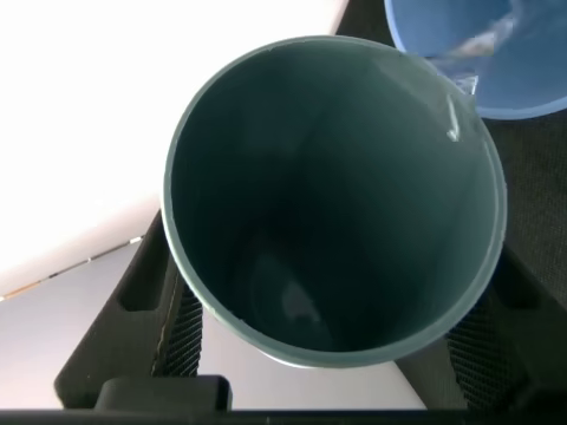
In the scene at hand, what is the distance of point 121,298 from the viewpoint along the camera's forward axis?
8.5 cm

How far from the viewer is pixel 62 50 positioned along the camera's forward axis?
234 millimetres

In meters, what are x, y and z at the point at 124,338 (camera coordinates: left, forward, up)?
(0.032, 0.076, -0.025)

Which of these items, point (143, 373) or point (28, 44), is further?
point (28, 44)

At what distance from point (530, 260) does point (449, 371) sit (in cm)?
15.1

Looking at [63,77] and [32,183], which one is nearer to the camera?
[63,77]

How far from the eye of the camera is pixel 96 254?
1.338ft

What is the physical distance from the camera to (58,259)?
14.98 inches

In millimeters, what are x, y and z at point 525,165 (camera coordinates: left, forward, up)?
(-136, 214, 26)

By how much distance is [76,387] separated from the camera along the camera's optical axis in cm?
6.8

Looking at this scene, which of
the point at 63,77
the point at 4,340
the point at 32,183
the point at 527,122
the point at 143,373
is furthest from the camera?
the point at 4,340

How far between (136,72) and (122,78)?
11 millimetres

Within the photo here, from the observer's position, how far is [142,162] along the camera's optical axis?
0.340m

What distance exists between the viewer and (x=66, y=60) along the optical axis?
240 mm

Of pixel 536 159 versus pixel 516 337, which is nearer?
pixel 516 337

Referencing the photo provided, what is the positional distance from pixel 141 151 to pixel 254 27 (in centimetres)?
14.1

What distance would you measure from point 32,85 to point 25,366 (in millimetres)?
267

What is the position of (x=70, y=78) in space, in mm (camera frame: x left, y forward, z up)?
(142, 250, 89)

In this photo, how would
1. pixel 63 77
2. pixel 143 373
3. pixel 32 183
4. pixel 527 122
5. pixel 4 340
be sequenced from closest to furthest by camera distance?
pixel 143 373
pixel 527 122
pixel 63 77
pixel 32 183
pixel 4 340

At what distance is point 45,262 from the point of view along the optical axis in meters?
0.375

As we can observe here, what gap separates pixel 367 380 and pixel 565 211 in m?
0.267

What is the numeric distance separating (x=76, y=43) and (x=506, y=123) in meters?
0.261

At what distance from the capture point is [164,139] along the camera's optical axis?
33.4cm
